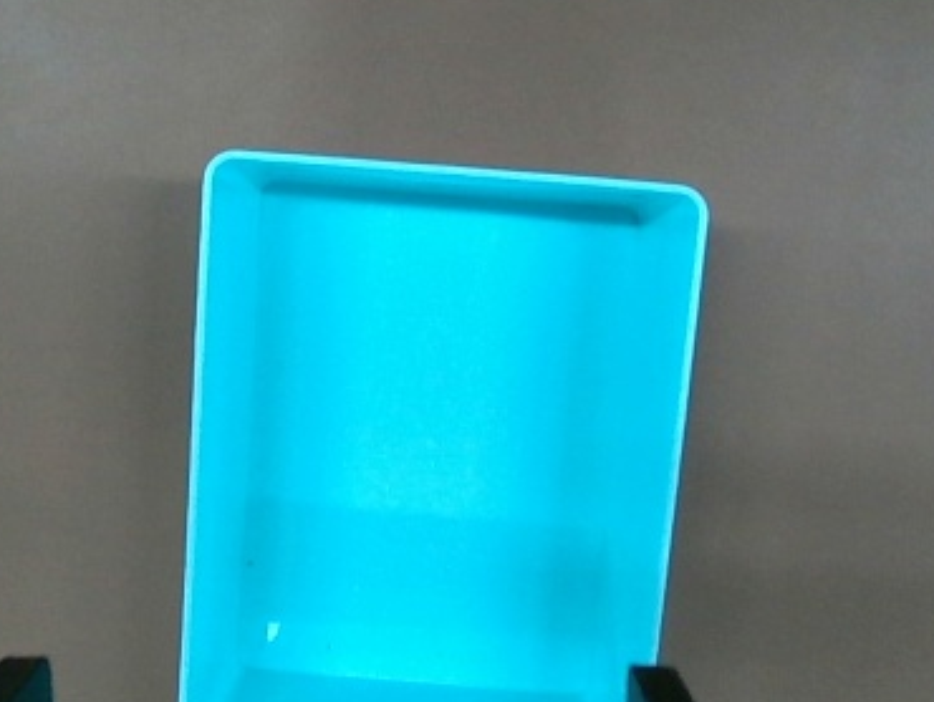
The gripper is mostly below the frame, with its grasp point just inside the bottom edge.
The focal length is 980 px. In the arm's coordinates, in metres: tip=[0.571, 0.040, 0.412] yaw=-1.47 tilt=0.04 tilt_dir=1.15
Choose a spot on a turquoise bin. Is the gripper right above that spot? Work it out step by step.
Turquoise bin: pixel (443, 352)
Going straight down, the gripper lands at: (412, 362)
Error right in the image ≈ 0.019 m
Error up in the image ≈ 0.006 m
Image right, in the arm's axes = (cos(yaw), sin(yaw)) = (cos(-1.47), sin(-1.47)) = (0.101, -0.995)
Image up, in the arm's axes = (-sin(yaw), cos(yaw)) = (0.995, 0.101)
Move = error right × image right + error up × image up = 0.019 × (0.101, -0.995) + 0.006 × (0.995, 0.101) = (0.008, -0.018) m
Goal = tip + move = (0.571, 0.040) + (0.008, -0.018) = (0.579, 0.022) m
Length of the move = √(0.008² + (-0.018)²) = 0.01970 m
Lined up (within 0.02 m)? 0.01970 < 0.02, so yes
